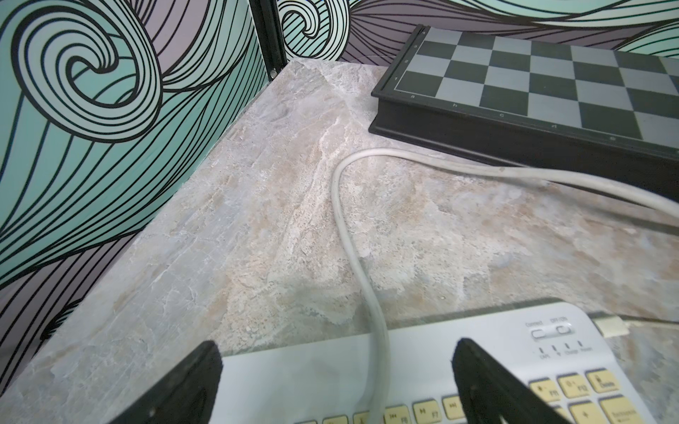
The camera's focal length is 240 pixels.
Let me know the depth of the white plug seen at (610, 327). roughly 0.153m
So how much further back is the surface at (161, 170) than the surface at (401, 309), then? roughly 0.085m
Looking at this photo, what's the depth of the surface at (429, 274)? roughly 0.188m
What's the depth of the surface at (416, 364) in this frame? roughly 0.152m
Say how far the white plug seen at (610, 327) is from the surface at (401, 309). roughly 0.131m
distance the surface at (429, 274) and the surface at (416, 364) roughly 0.062m
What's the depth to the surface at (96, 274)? roughly 0.222m
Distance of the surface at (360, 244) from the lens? roughly 0.209m
